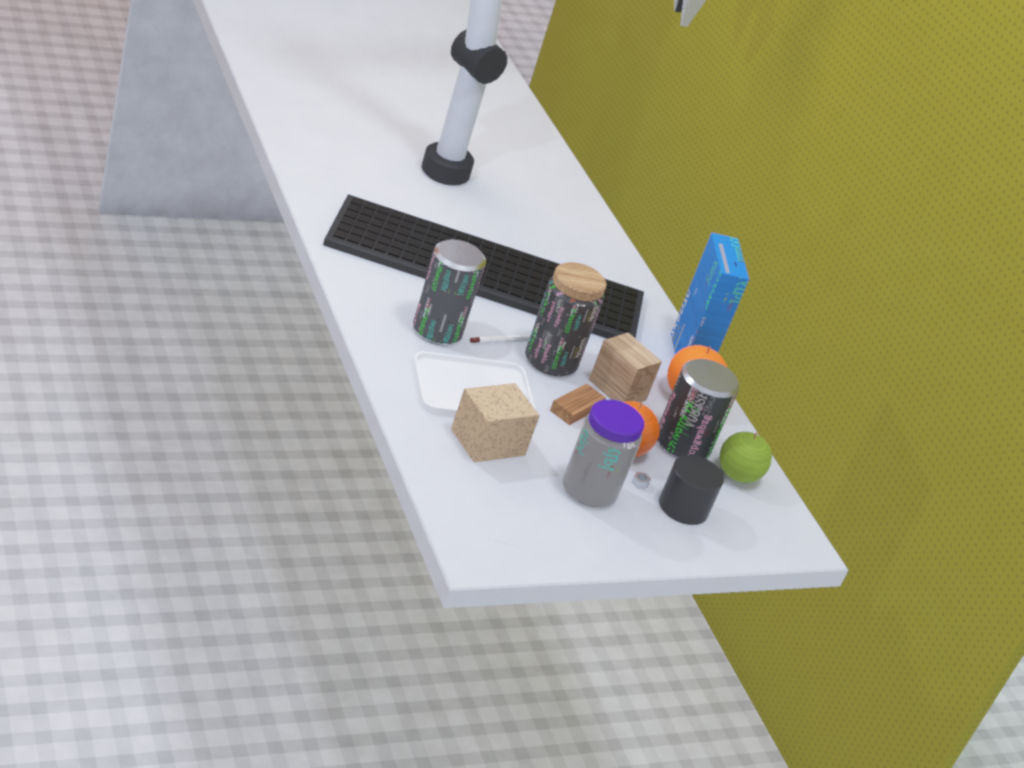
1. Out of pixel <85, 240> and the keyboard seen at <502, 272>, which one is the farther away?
That would be pixel <85, 240>.
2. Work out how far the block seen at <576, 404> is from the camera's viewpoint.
About 209 centimeters.
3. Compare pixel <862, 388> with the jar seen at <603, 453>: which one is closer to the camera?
the jar seen at <603, 453>
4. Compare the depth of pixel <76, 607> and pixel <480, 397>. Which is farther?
Probably pixel <76, 607>.
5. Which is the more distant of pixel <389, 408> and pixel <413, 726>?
Pixel <413, 726> is further.
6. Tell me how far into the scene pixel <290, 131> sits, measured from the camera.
It's about 247 centimeters away.
